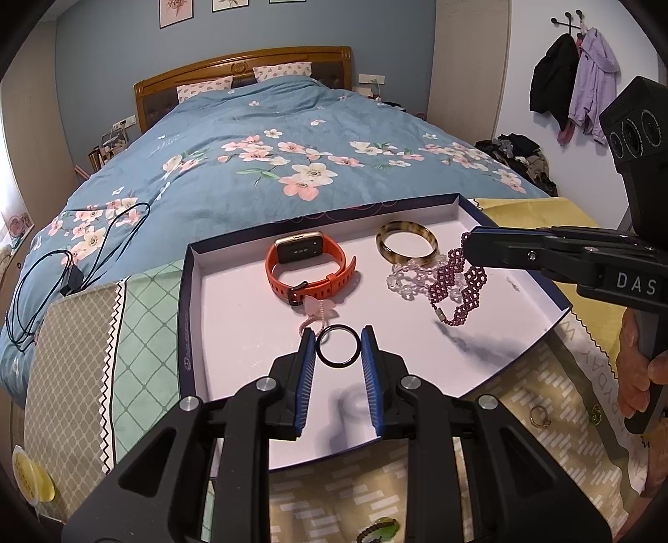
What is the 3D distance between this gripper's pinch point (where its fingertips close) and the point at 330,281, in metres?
0.06

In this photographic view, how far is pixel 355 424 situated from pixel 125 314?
21.9 cm

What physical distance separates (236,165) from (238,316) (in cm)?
40.9

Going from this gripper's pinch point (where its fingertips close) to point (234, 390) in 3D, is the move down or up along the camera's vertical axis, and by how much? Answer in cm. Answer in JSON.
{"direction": "down", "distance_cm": 4.4}

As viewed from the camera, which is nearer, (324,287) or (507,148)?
(324,287)

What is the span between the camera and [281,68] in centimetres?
140.2

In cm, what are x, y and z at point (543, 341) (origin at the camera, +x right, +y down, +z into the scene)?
(18.3, 6.4, 16.7)

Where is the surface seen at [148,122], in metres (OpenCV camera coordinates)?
(-1.508, -1.174, 1.387)

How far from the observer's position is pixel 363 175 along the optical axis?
1.681ft

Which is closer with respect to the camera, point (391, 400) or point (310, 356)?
point (391, 400)

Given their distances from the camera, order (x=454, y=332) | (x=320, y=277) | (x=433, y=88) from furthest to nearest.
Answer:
(x=433, y=88)
(x=320, y=277)
(x=454, y=332)

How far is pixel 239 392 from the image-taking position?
0.07 meters

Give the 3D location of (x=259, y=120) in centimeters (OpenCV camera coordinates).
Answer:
(-31.5, -60.3, 88.6)

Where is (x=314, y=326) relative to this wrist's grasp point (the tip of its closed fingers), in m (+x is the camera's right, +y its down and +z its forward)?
(-0.016, 0.006, 0.051)

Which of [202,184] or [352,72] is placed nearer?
[202,184]

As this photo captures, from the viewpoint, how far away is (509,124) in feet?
4.38

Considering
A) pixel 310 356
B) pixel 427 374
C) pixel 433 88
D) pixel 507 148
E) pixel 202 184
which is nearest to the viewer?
pixel 310 356

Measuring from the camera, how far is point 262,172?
46.0cm

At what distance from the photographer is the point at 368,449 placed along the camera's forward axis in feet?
0.40

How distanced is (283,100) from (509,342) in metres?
1.61

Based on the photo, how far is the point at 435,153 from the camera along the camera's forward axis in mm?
713

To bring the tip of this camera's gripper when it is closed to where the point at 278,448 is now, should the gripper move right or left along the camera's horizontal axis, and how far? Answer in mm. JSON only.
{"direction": "left", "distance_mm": 34}

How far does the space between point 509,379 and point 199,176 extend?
58.0 centimetres

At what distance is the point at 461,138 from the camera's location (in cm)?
185.0

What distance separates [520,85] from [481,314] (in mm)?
1958

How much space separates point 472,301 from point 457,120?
2356 millimetres

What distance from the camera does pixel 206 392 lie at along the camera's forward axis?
138mm
